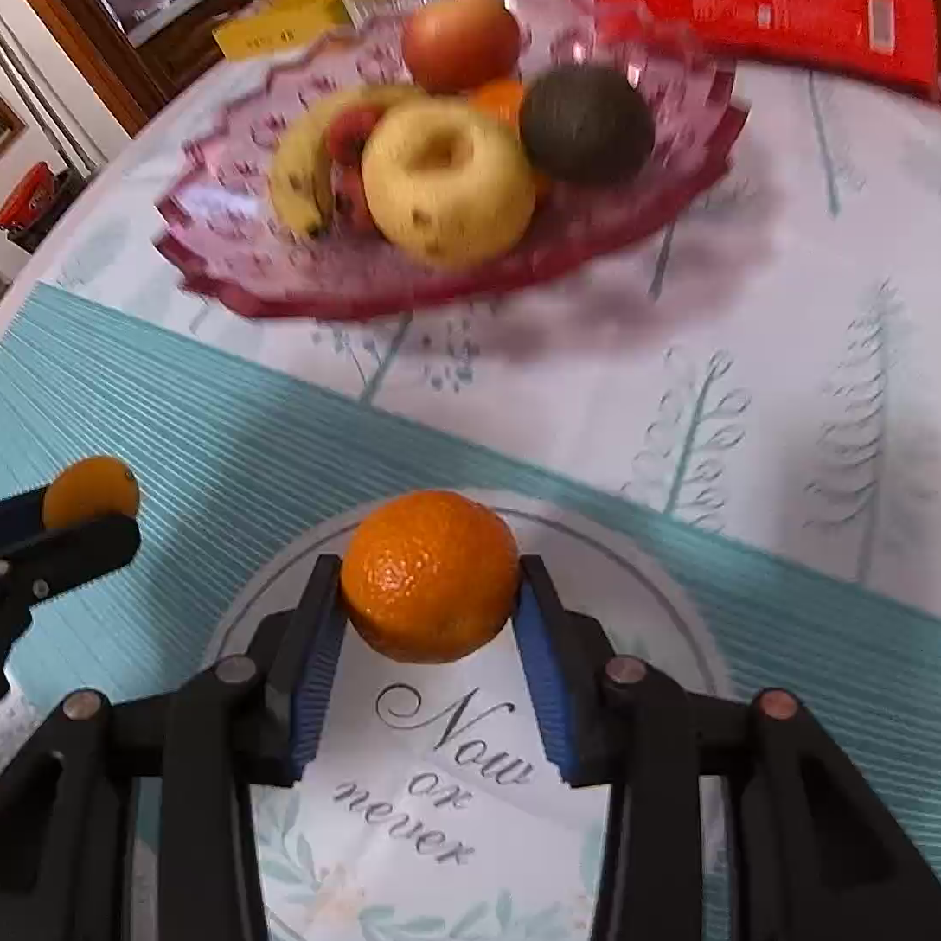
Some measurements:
If sunlight bounced off a mirror at the orange @ (428, 571) and landed on the dark avocado @ (587, 130), which way in the frame would the reflected light travel, right or left?
=> right
If the box drawn around the dark avocado @ (587, 130) is expanded until it covers the orange @ (428, 571) too, which vertical edge of the box stays where it was, the left or right one?
=> right
Consider two claims. First: the orange @ (428, 571) is farther from the lens than the dark avocado @ (587, 130). Second: the dark avocado @ (587, 130) is farther from the lens than the orange @ (428, 571). Which one is correct, the first claim or the second claim?
=> the second claim
